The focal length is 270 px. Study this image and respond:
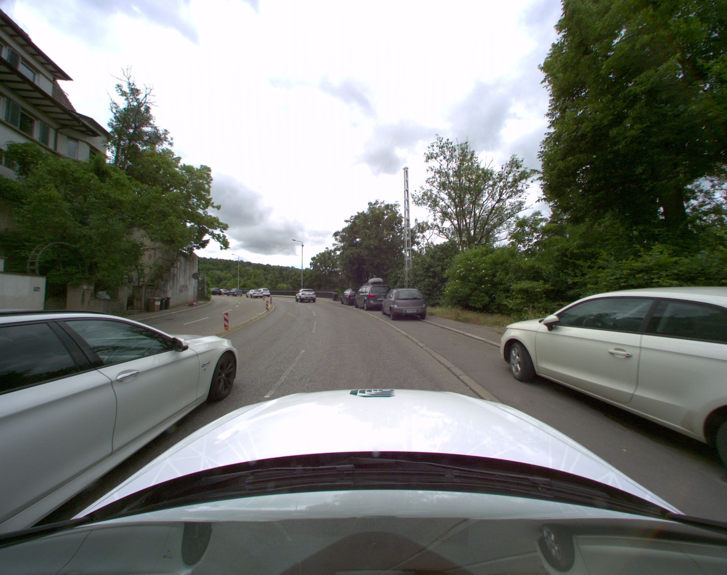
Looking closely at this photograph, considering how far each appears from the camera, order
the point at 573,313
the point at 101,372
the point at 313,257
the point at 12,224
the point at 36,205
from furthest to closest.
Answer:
the point at 313,257 → the point at 12,224 → the point at 36,205 → the point at 573,313 → the point at 101,372

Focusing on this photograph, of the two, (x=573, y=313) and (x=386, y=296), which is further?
(x=386, y=296)

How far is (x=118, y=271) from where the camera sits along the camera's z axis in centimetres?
1361

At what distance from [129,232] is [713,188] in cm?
2443

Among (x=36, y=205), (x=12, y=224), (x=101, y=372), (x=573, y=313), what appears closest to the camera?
(x=101, y=372)

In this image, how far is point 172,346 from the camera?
311cm

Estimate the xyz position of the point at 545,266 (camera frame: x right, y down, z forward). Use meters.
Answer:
(7.21, -0.78, 11.09)

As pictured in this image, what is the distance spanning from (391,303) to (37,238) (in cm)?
1627

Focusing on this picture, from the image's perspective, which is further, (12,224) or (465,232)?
(465,232)

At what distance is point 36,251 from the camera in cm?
1303

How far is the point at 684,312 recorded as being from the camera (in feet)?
7.85

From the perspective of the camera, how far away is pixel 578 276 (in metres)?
7.35

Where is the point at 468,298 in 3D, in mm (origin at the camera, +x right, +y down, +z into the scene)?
(4635, 566, 12574)

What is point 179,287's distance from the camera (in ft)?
80.8

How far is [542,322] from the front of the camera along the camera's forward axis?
3.68m

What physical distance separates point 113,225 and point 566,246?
70.5 feet

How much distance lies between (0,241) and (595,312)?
21632 mm

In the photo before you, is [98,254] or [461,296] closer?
[461,296]

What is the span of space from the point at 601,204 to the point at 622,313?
21.0 feet

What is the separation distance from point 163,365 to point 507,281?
11970 mm

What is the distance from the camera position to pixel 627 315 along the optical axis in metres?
2.80

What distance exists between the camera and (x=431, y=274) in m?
15.5

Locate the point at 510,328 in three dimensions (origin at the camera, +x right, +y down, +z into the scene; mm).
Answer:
(2336, 690, 4463)
